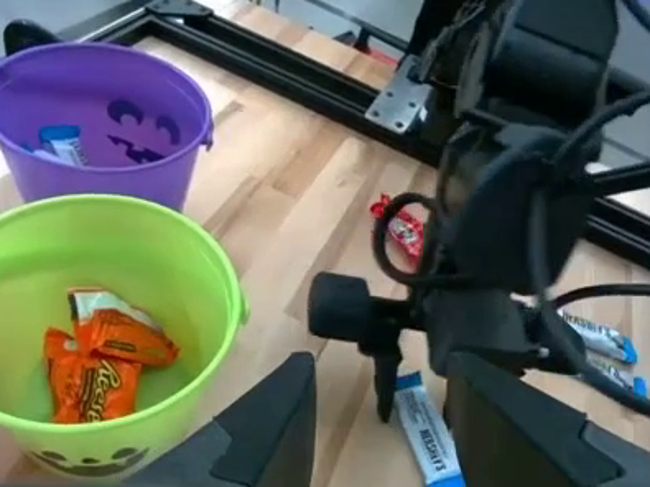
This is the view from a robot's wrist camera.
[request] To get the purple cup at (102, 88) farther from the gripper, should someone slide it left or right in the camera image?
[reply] left
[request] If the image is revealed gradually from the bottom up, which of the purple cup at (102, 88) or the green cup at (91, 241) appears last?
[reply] the purple cup
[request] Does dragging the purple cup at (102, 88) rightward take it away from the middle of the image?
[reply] no
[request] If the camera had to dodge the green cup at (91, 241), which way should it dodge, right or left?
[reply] right
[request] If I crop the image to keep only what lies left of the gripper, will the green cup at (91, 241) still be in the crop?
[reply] yes
